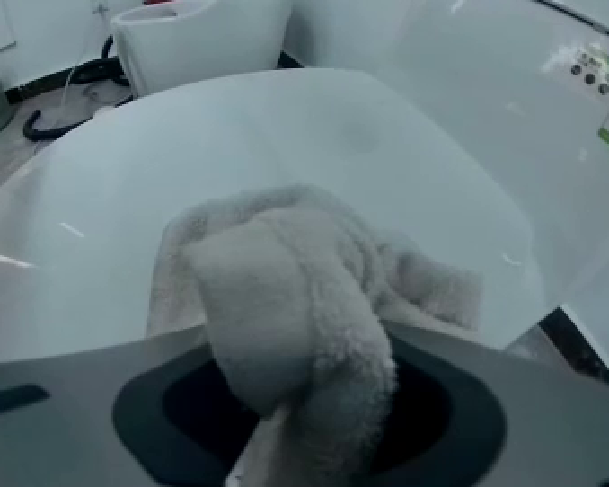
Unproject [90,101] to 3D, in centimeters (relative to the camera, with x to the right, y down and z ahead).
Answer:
(-106.7, -64.0, 100.3)

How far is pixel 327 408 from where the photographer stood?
0.076 meters

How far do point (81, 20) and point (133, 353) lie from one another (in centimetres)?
179.9

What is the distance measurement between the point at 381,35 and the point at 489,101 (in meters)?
0.634

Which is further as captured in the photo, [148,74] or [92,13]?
[92,13]

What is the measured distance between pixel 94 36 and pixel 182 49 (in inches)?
36.91

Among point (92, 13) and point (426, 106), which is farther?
point (92, 13)

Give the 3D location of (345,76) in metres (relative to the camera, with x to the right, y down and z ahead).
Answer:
(0.051, -0.203, 0.287)

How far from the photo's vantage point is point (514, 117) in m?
0.221

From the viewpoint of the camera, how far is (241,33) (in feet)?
2.275

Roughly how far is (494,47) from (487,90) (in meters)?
0.050

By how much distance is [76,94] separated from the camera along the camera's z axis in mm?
1032

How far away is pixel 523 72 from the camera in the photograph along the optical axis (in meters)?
0.193

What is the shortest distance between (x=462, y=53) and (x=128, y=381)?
0.392 meters

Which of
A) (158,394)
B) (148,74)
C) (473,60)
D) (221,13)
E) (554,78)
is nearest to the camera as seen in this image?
(158,394)

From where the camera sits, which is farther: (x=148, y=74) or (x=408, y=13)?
(x=148, y=74)

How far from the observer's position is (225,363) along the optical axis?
7.7cm

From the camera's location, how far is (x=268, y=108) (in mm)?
255

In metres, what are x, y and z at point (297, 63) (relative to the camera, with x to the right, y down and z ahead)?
(-0.041, -0.883, 1.144)

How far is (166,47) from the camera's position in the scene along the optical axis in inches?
25.97

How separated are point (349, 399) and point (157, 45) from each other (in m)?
0.995

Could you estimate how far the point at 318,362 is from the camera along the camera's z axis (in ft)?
0.248

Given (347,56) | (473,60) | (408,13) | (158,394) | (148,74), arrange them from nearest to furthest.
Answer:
(158,394)
(473,60)
(408,13)
(148,74)
(347,56)
